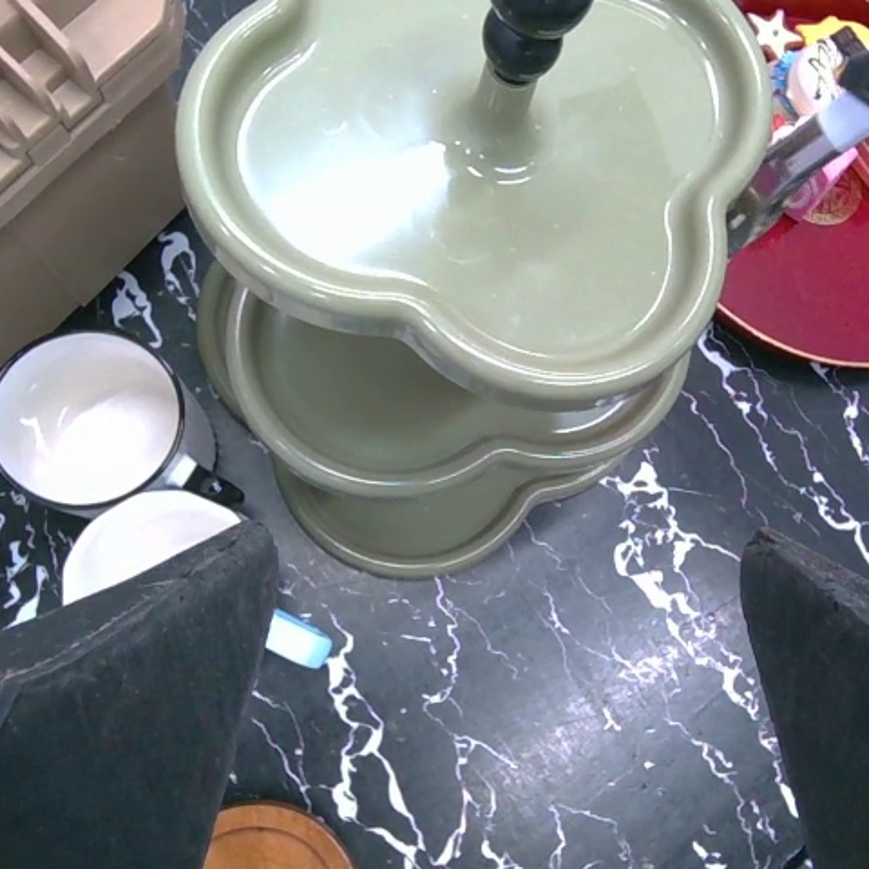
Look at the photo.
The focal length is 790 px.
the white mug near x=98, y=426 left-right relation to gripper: left
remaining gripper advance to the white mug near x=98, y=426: 17 cm
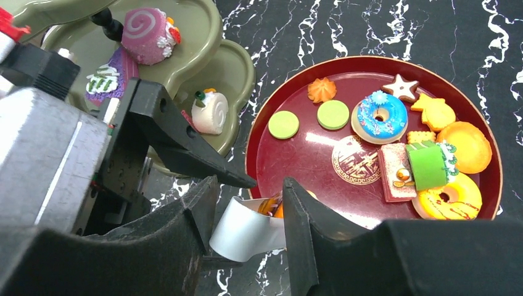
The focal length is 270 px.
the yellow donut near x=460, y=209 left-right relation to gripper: right
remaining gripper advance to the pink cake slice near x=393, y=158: 11 cm
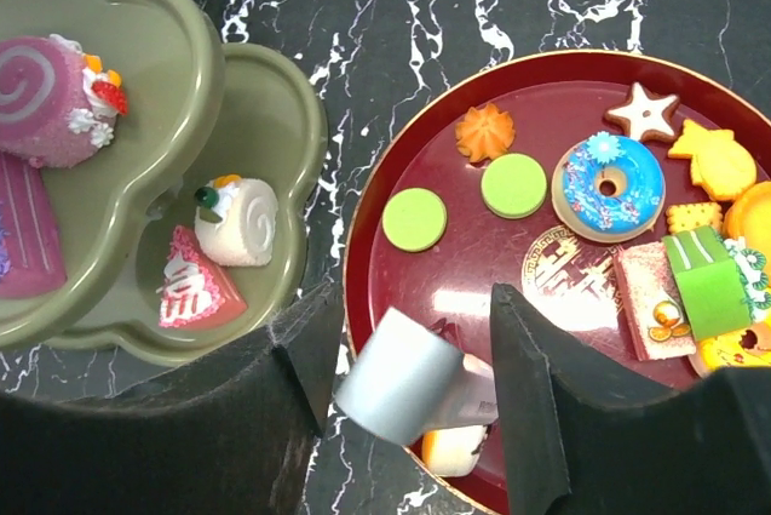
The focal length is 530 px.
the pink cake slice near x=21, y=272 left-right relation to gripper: left
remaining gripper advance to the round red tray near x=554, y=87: 24 cm
